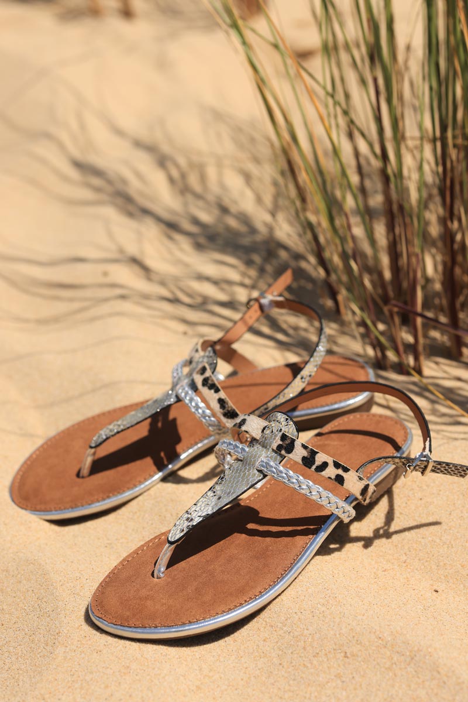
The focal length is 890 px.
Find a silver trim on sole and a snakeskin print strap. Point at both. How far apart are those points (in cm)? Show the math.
Silver trim on sole: at (189, 457), depth ≈ 53.1 cm
Snakeskin print strap: at (229, 483), depth ≈ 45.5 cm
Offset across the image ≈ 2.4 cm
Depth offset = 53.1 - 45.5 = 7.6 cm
Distance = sqrt(offset across the image^2 + depth offset^2) = sqrt(2.4^2 + 7.6^2) = 8.0 cm
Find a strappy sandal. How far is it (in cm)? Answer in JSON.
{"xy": [176, 421], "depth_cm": 56.3}
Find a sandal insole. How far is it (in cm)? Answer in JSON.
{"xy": [148, 439], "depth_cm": 55.0}
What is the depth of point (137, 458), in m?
0.536
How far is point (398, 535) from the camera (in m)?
0.472
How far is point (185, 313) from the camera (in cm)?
67.5
